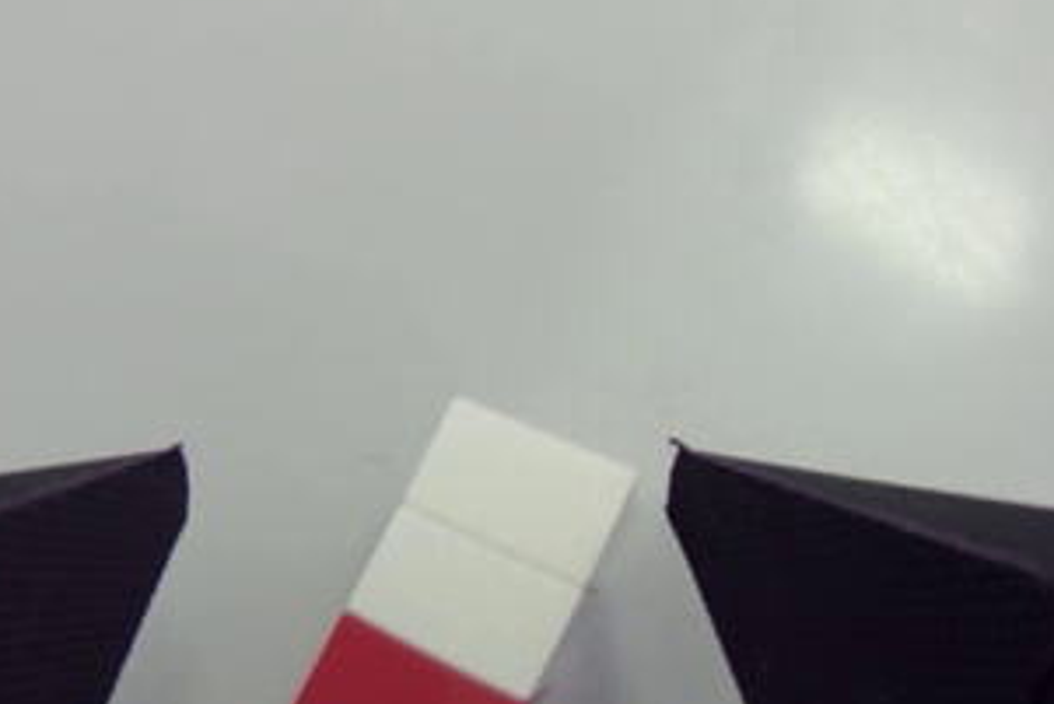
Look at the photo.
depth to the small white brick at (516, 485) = 5 in
